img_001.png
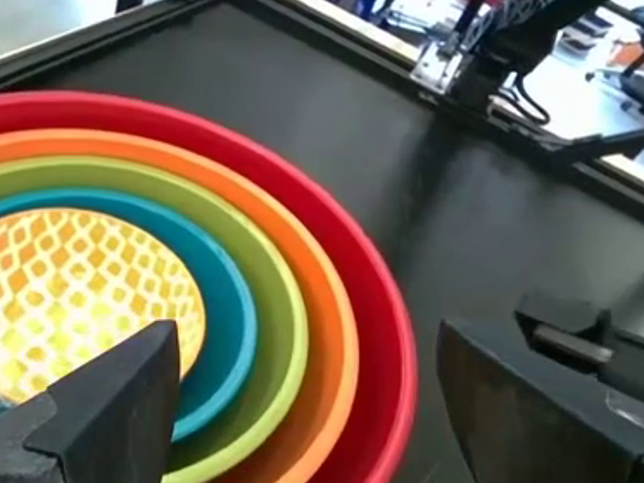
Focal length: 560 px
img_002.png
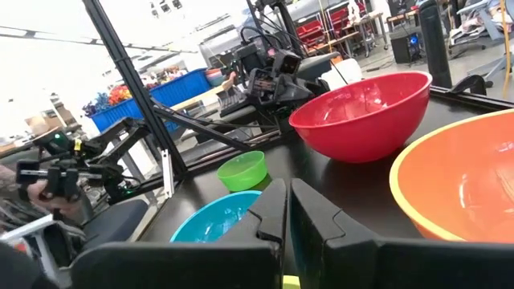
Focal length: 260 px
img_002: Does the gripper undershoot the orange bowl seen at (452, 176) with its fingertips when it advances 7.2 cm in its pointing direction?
Yes
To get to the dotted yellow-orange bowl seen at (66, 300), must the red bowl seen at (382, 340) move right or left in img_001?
left
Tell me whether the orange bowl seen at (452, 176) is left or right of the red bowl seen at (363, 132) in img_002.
right
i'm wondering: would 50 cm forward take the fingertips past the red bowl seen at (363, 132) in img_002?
Yes
